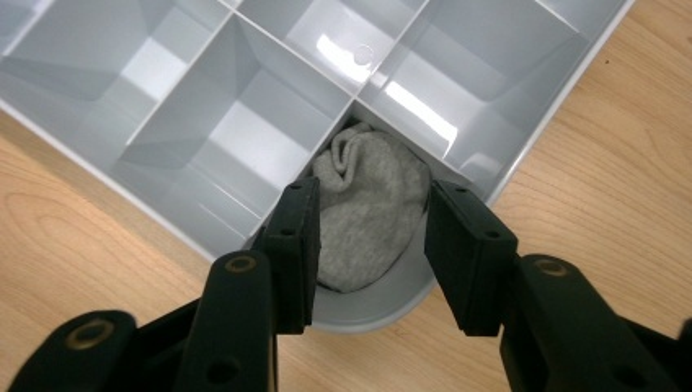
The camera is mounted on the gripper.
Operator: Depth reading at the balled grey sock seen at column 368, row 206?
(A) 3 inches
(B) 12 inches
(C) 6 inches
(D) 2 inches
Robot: C
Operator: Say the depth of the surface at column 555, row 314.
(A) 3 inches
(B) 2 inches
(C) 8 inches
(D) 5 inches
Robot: B
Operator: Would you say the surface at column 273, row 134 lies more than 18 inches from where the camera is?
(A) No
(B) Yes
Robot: A
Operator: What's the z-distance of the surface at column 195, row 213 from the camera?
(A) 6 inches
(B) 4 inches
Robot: A
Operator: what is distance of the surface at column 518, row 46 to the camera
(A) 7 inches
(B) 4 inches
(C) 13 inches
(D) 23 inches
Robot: A
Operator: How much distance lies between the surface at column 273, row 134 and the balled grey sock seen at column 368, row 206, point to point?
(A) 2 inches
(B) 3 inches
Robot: B
